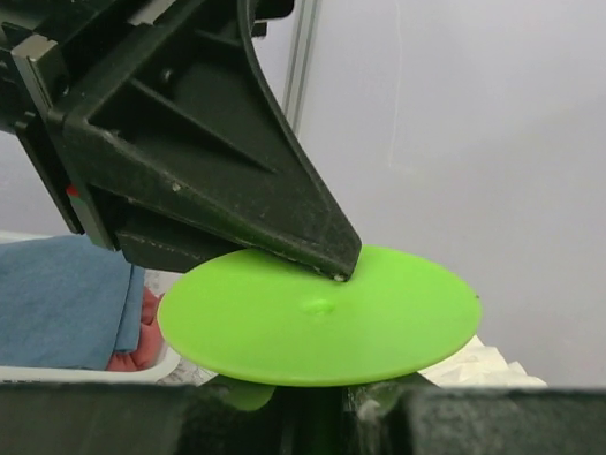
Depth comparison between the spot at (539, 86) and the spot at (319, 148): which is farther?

the spot at (319, 148)

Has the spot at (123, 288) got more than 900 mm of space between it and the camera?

no

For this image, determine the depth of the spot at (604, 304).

around 549 mm

